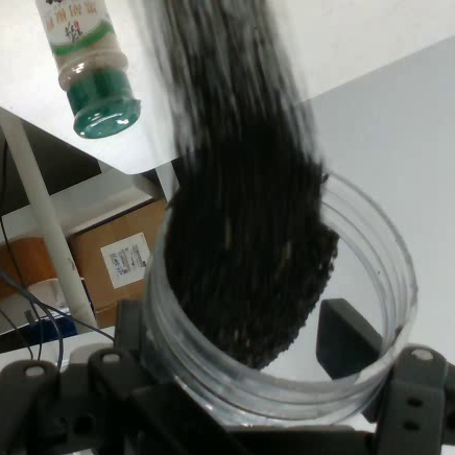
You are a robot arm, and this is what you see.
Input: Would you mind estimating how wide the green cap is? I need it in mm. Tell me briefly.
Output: Close to 32 mm.
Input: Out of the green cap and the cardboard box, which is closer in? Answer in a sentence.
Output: The green cap is closest.
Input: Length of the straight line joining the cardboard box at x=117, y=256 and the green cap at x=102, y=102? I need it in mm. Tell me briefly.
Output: ~1016 mm
